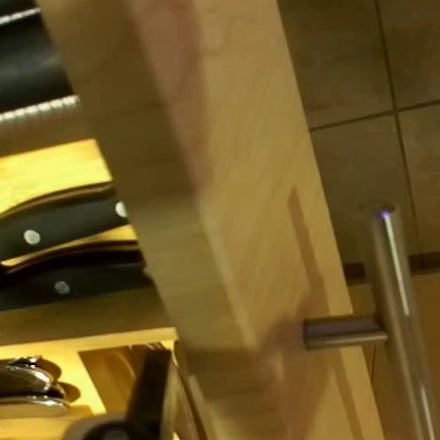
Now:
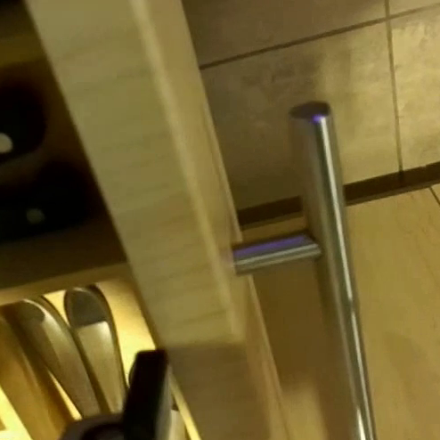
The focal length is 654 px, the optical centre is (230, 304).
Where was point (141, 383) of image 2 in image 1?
on the gripper
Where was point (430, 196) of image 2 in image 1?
out of view
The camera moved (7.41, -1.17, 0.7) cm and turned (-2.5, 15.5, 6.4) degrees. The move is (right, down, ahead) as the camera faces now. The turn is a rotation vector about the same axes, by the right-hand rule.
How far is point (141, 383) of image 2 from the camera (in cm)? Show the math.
Match in image 1: it moves with the camera, so can't triangulate
Depth by eye ≈ 13.6 cm
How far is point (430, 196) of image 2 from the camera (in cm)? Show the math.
Match in image 1: out of view, so can't triangulate
Depth by eye ≈ 87.2 cm
